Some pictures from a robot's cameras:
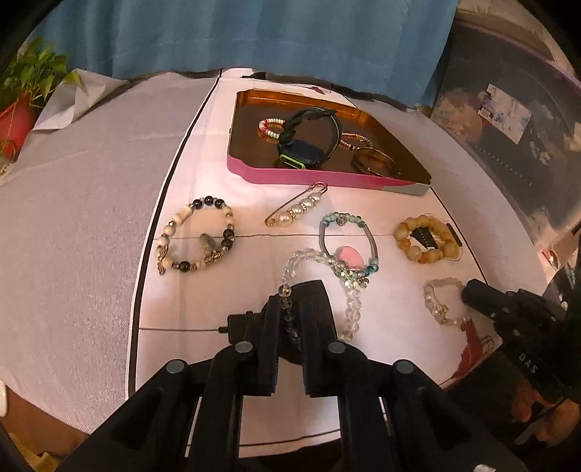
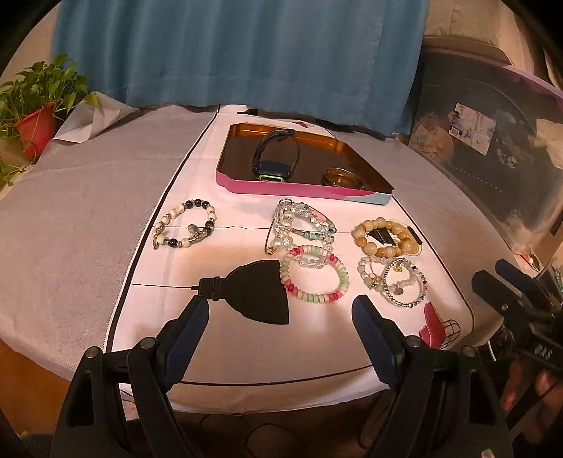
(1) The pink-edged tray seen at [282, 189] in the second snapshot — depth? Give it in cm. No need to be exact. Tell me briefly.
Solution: 24 cm, roughly.
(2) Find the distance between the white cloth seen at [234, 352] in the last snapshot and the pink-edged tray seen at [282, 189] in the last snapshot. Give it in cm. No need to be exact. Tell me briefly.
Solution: Best guess: 18 cm.
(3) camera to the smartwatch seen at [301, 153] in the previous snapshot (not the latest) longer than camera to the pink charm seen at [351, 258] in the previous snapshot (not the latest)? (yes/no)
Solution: yes
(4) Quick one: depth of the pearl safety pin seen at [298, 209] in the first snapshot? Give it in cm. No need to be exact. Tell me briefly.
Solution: 18 cm.
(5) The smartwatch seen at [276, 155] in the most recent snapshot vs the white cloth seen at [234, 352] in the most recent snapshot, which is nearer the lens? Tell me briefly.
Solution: The white cloth is closer.
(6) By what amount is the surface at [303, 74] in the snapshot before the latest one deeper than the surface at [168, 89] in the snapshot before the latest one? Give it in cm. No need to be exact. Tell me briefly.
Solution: It's 8 cm deeper.
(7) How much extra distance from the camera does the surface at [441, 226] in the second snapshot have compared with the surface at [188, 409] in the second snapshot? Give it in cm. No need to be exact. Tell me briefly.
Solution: 19 cm more distance.
